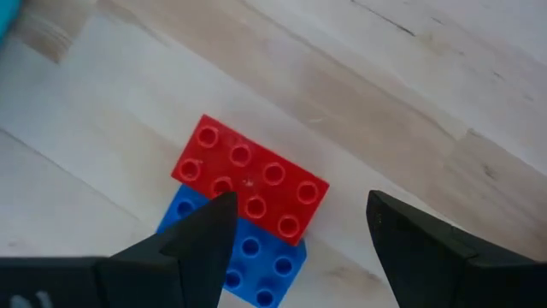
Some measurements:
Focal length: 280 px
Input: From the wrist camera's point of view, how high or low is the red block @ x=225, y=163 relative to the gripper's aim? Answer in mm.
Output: Up by 11 mm.
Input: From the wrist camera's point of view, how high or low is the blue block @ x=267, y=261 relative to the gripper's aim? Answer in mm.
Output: Down by 30 mm.
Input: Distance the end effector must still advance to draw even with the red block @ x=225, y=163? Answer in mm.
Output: 13 mm.
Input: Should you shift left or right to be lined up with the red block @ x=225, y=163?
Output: Left.
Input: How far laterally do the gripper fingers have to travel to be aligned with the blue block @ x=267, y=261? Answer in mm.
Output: Left by 15 mm.
